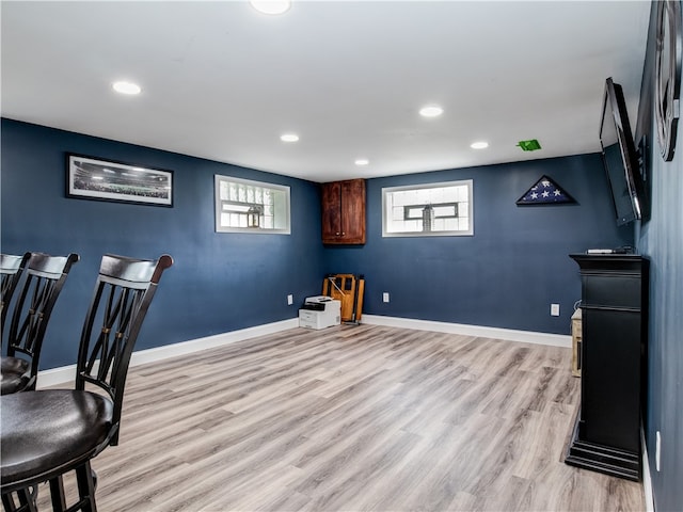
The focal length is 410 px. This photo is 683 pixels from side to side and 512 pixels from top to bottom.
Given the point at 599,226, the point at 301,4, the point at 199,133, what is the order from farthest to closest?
the point at 599,226 → the point at 199,133 → the point at 301,4

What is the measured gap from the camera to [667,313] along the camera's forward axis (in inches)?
51.9

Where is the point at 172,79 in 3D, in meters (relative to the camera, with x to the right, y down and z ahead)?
(-1.04, -1.08, 2.49)

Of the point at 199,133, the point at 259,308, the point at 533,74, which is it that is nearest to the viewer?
the point at 533,74

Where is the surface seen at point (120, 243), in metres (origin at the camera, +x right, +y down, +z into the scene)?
(-2.12, -0.12, 3.90)

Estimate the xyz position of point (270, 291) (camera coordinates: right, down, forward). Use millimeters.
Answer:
(-961, 484, 5512)

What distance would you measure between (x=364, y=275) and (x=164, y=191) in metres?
3.07

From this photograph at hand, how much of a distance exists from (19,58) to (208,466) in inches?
94.6

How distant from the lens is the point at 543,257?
15.7ft

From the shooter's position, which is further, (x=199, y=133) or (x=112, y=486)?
(x=199, y=133)

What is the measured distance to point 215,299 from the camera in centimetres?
477

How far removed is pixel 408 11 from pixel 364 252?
14.7 feet

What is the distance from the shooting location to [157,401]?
3.02 metres

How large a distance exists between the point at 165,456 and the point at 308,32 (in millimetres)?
2327

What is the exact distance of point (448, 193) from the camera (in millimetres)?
5520

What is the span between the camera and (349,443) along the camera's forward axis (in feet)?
7.77

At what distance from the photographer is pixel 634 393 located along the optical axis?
2.03m

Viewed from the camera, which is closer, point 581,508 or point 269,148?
point 581,508

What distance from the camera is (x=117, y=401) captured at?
118 cm

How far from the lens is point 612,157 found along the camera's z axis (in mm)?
2662

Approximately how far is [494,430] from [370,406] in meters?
0.83

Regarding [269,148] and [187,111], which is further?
[269,148]

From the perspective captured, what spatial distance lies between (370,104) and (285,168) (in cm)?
246
